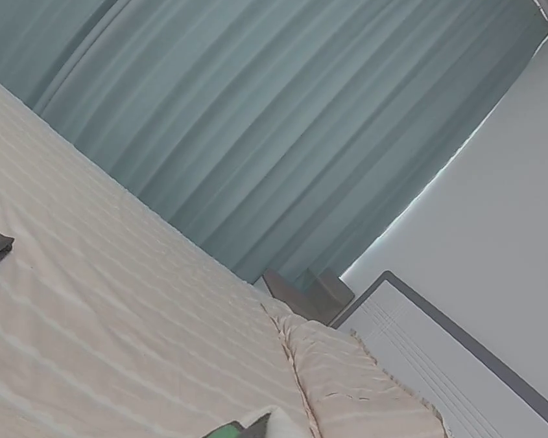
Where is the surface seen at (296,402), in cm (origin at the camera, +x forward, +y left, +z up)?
(75.3, -5.8, -45.0)

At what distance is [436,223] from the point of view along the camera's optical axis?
152.0cm

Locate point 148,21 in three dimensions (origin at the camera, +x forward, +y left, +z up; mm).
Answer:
(1344, 549, 893)

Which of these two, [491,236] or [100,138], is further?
[100,138]

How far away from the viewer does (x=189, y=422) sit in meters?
0.448

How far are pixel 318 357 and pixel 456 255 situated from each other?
0.757 m

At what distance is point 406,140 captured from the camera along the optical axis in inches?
67.72

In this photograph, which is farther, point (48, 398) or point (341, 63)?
point (341, 63)

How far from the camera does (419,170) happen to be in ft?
5.825

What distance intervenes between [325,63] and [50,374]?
1.612 metres

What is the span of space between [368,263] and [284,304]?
552 millimetres

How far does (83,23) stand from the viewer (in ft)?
4.237

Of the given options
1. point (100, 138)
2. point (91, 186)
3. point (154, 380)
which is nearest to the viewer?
point (154, 380)

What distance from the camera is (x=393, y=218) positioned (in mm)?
1821

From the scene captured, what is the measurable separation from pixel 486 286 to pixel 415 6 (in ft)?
4.691

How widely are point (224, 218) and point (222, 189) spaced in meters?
0.144

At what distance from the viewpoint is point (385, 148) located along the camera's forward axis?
171.1 centimetres

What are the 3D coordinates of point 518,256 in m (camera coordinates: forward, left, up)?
(1.035, -0.871, -0.112)

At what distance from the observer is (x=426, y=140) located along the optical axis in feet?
5.709

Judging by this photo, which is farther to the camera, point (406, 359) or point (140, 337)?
point (406, 359)

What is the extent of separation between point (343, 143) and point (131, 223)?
3.635 ft

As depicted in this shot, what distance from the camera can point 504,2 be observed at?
1617mm

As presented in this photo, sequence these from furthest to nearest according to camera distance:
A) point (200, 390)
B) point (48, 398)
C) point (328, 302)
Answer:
point (328, 302)
point (200, 390)
point (48, 398)
